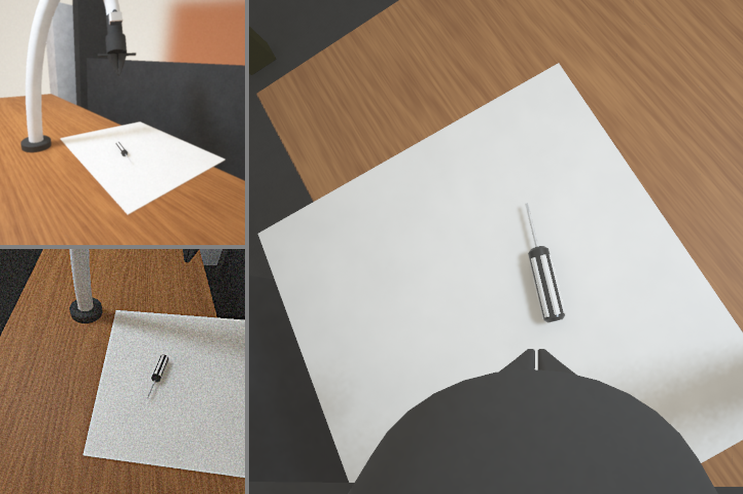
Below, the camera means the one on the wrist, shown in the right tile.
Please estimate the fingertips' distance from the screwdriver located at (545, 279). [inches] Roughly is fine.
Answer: About 9 inches straight-line.
